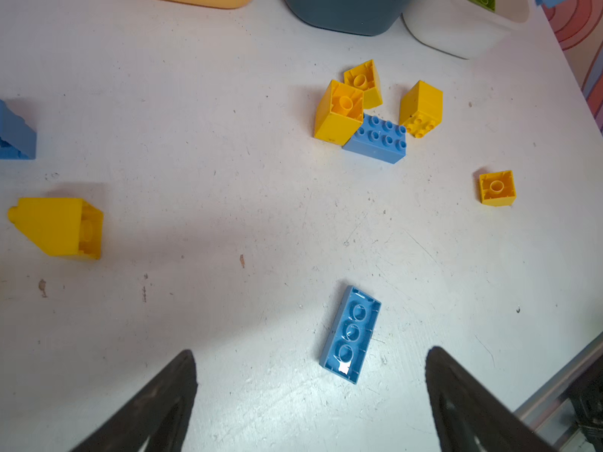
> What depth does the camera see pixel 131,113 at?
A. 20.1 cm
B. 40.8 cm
A. 20.1 cm
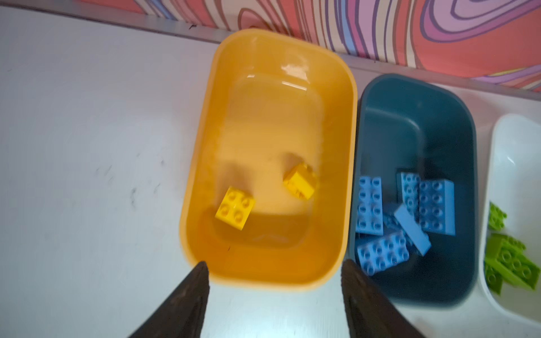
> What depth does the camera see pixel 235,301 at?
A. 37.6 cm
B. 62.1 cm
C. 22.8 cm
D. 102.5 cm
C. 22.8 cm
